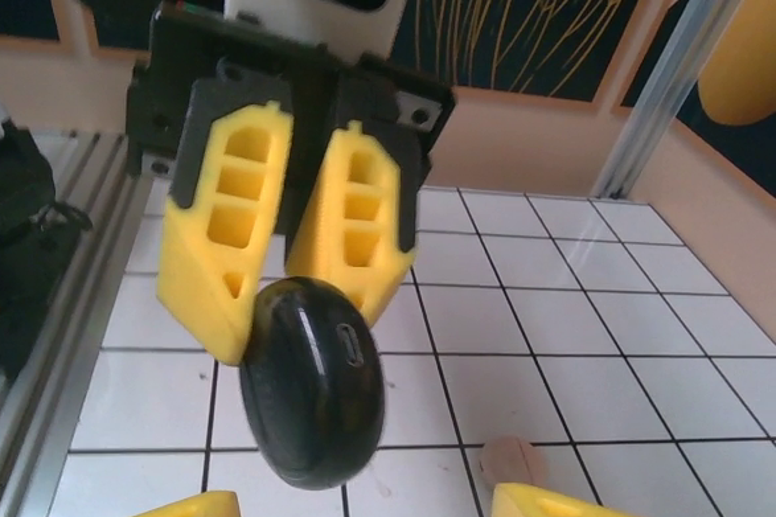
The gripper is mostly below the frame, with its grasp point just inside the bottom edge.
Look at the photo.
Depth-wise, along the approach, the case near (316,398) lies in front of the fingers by 18 millimetres.
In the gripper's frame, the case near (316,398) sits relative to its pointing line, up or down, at 13 millimetres up.
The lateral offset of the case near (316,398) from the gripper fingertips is 9 millimetres to the left.
